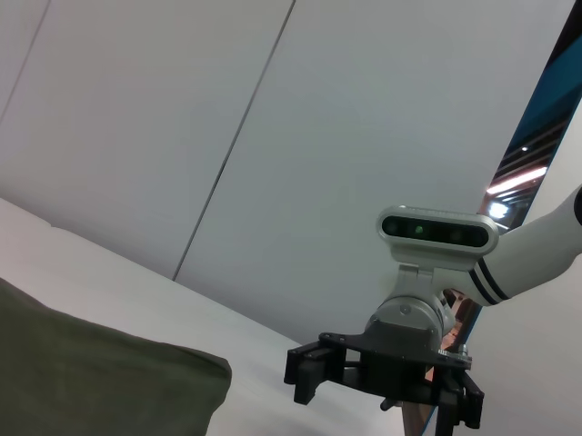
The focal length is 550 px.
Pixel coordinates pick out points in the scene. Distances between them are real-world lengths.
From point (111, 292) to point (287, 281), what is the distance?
0.279 m

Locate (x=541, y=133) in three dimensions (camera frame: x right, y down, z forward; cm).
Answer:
(135.5, -46.3, 295.8)

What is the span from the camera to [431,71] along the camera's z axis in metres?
0.816

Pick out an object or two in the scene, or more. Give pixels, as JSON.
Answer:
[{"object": "shirt", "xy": [92, 377]}]

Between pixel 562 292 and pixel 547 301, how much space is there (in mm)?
30

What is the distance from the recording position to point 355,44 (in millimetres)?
828

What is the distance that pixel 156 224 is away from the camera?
0.866m

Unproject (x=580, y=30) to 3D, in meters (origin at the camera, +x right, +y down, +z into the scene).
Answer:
(1.427, -0.925, 2.697)

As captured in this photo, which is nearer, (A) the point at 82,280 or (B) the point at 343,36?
(A) the point at 82,280

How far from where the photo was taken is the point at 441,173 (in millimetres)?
814

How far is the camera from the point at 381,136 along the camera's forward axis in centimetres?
82.4

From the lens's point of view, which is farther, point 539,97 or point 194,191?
point 539,97

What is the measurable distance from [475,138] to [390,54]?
0.575 ft

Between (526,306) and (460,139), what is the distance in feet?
1.387

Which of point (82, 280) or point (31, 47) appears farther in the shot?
point (31, 47)

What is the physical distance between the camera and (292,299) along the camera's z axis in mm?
841

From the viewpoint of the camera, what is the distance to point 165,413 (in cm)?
37.9

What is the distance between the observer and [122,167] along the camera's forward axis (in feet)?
2.859
